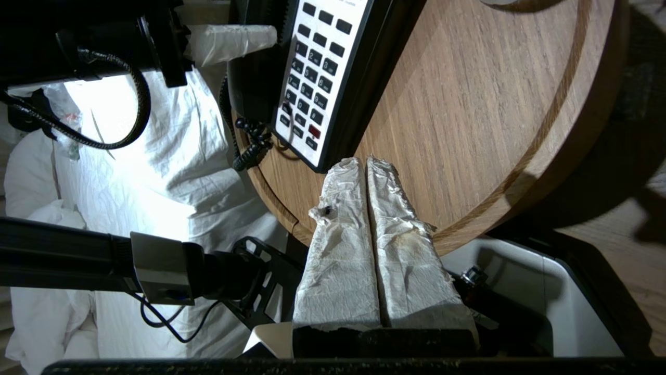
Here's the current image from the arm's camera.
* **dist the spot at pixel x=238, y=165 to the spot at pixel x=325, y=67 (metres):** 0.205
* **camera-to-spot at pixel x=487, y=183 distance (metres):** 0.241
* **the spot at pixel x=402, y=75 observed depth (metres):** 0.285
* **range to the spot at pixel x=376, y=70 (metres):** 0.278
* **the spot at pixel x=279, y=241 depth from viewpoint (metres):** 0.786
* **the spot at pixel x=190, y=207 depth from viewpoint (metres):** 0.637
